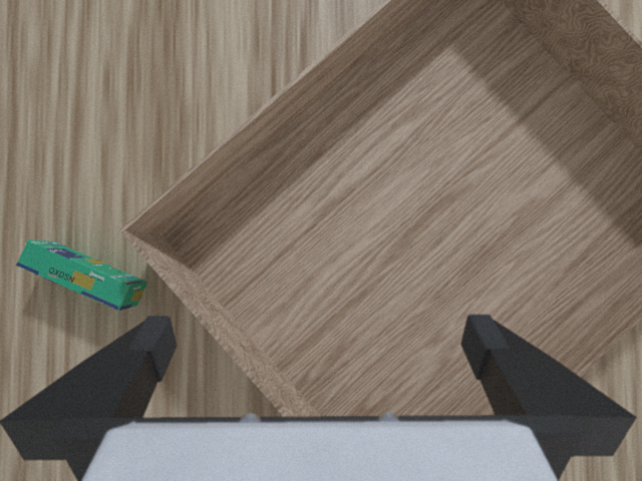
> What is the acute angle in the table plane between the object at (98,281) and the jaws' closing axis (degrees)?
24 degrees.
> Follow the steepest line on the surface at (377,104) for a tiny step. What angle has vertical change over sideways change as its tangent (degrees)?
0 degrees.
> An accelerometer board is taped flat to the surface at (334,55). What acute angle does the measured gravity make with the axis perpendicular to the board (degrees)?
89 degrees.
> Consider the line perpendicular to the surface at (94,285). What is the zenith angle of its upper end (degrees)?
0 degrees.
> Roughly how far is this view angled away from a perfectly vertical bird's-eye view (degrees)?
3 degrees.
